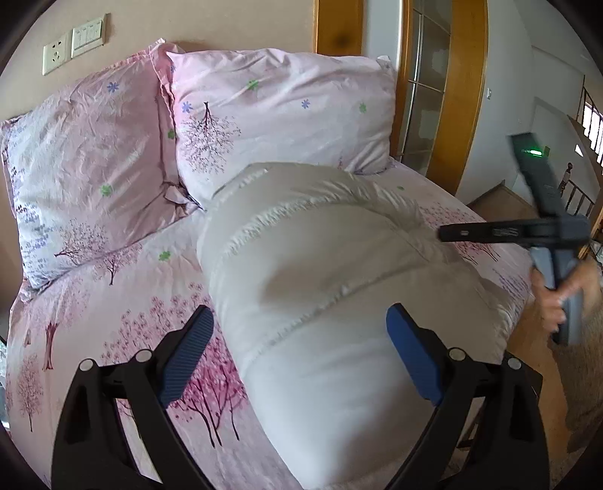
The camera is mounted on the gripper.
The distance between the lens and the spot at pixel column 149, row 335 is twenty-four centimetres.
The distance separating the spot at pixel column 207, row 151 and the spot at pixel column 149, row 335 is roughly thirty-three centimetres.
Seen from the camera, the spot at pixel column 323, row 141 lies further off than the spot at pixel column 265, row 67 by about eleven centimetres.
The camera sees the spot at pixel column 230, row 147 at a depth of thirty-nine centimetres.
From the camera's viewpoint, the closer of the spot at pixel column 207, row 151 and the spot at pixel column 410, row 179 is the spot at pixel column 207, row 151.
